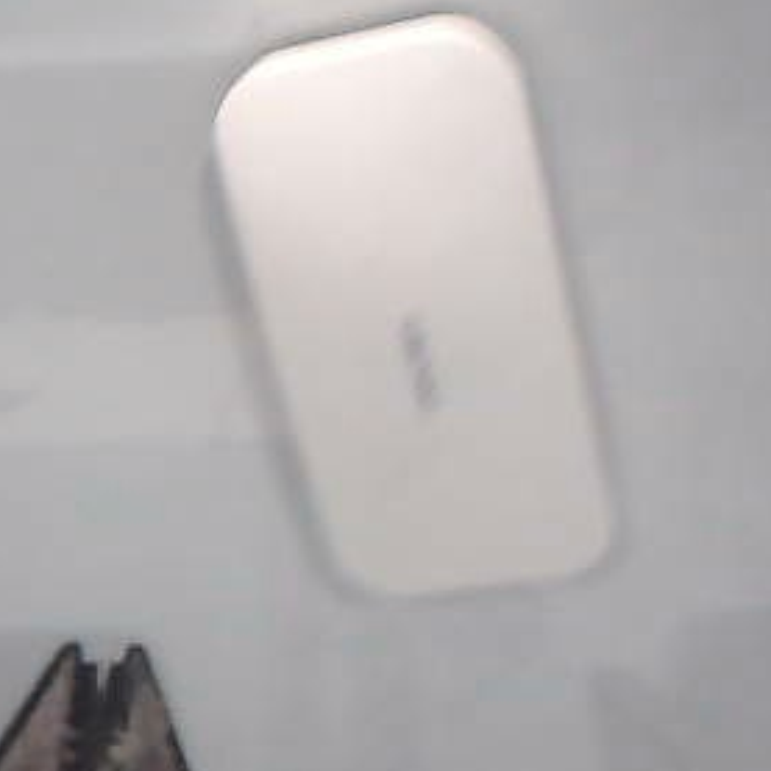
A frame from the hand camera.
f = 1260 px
| width (the eraser at pixel [416, 301]) | 6.4 centimeters. |
| depth reading for the eraser at pixel [416, 301] | 26.1 centimeters. |
